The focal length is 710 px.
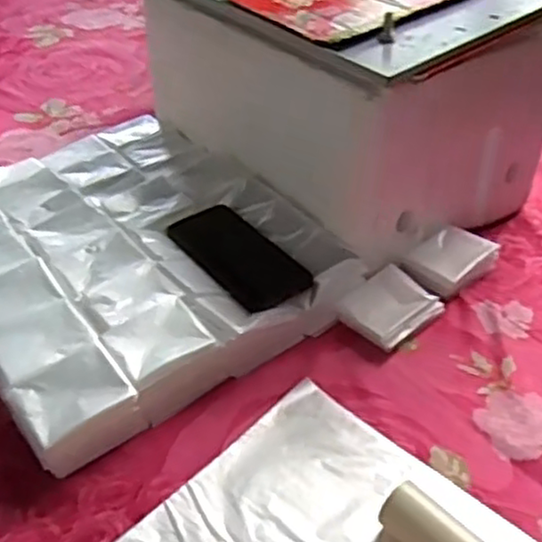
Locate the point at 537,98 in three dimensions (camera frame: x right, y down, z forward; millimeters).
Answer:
(287, -186, 773)

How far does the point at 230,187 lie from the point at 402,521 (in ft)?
1.399

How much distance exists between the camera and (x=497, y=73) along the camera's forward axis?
710 millimetres

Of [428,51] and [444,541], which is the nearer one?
[444,541]

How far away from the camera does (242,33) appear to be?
0.753m

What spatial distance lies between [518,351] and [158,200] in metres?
0.406

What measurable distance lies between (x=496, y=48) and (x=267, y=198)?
279 mm

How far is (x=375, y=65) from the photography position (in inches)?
24.22

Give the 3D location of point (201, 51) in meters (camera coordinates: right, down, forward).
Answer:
(-0.082, -0.261, 0.837)

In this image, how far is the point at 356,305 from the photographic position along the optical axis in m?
0.700

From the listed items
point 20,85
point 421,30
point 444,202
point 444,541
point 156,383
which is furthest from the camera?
point 20,85

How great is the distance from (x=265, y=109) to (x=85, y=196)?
8.95 inches

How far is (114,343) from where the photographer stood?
617mm

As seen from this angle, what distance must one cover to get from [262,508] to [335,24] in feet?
1.445

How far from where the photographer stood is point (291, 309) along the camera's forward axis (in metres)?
0.676

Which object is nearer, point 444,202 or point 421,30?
point 421,30

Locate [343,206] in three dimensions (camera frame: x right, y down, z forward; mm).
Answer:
(72, -65, 715)

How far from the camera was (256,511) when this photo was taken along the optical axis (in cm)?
55.7

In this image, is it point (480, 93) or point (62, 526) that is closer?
point (62, 526)

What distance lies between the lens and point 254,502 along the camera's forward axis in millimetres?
563

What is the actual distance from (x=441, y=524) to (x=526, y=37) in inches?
18.48

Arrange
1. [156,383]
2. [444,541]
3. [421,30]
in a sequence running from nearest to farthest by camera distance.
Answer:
1. [444,541]
2. [156,383]
3. [421,30]

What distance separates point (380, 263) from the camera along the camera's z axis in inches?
29.85
